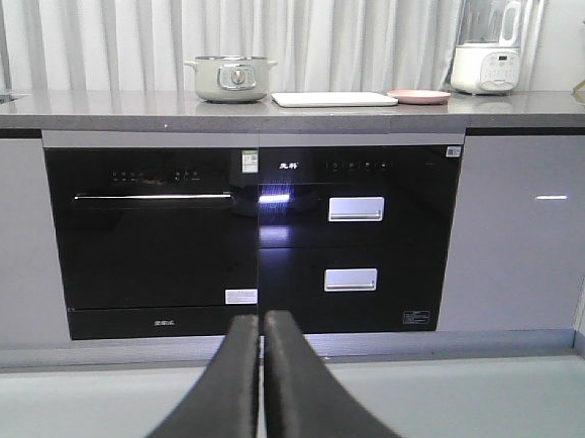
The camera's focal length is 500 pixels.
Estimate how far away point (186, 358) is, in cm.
164.2
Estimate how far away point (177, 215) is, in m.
1.452
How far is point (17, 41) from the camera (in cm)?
185.0
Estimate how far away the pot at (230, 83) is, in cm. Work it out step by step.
True size ~ 13.7 cm
Opposite edges: (230, 56), (230, 102)
Size in the image = 102 - 56 = 46 px
Distance = focal length * true size / size in the image = 500 * 13.7 / 46 = 148.9 cm
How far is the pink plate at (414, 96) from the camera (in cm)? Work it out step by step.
True size ~ 18.8 cm
Opposite edges: (387, 95), (447, 98)
Size in the image = sqrt((447 - 387)**2 + (98 - 95)**2) = 60 px
Distance = focal length * true size / size in the image = 500 * 18.8 / 60 = 156.7 cm
